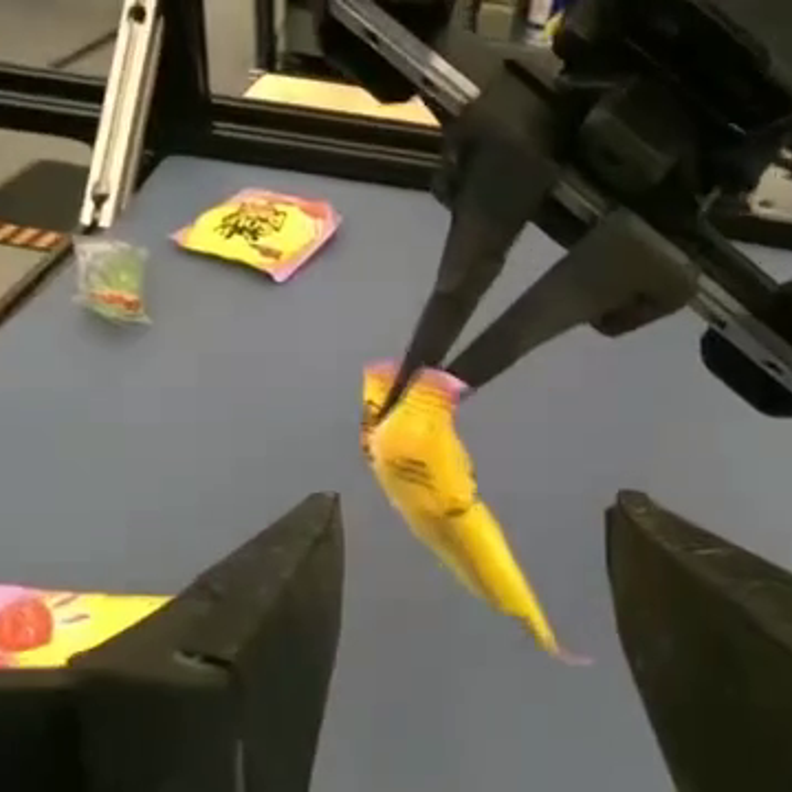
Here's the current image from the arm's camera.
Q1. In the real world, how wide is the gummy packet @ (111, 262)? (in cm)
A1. 3.2 cm.

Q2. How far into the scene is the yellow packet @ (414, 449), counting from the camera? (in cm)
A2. 15.9 cm.

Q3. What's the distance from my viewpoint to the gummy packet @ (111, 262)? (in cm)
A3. 36.1 cm.

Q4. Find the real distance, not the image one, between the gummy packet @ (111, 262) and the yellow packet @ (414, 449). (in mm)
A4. 267 mm.

